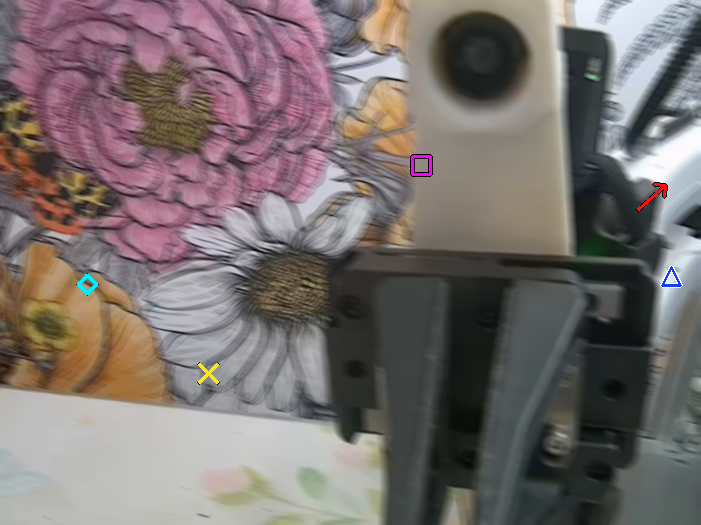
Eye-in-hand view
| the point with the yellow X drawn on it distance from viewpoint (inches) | 29.7 |
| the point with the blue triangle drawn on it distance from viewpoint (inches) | 16.9 |
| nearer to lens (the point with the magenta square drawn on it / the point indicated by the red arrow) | point with the magenta square drawn on it |
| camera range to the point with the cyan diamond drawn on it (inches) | 29.2 |
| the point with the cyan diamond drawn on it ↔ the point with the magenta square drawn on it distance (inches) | 26.1 |
